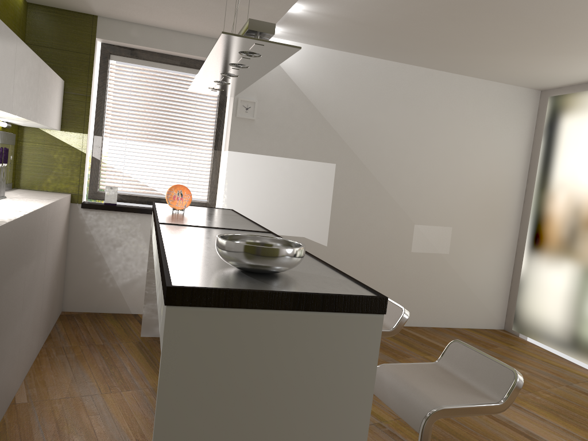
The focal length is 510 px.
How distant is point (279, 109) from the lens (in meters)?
4.90

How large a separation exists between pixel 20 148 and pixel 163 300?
3.61m

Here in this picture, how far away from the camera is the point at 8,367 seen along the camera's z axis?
2.76 meters

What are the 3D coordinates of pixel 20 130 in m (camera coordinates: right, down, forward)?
(-2.37, -0.78, 4.41)

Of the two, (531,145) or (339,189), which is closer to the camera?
(339,189)

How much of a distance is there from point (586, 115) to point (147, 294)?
4519mm

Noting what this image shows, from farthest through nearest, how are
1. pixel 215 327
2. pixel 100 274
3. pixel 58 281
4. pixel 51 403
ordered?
1. pixel 100 274
2. pixel 58 281
3. pixel 51 403
4. pixel 215 327

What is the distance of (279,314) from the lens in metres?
1.47

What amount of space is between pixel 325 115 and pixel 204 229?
2.67m

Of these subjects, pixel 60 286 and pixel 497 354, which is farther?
pixel 497 354

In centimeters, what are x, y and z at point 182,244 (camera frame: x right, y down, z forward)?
(-47, 10, 214)

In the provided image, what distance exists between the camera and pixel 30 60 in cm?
318

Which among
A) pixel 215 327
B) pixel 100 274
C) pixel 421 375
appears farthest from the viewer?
pixel 100 274

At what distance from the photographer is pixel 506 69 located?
496 cm

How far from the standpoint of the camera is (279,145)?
4.94 m

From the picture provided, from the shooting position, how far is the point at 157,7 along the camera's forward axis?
13.2 ft

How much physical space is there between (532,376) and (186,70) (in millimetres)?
4202

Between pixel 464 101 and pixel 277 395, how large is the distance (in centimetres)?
473

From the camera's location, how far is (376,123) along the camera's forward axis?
17.1 ft

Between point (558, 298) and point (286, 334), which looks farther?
point (558, 298)

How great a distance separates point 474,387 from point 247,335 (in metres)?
1.03

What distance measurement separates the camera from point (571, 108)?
5.24 metres

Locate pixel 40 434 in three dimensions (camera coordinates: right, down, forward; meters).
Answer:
(-1.31, 1.10, 2.63)
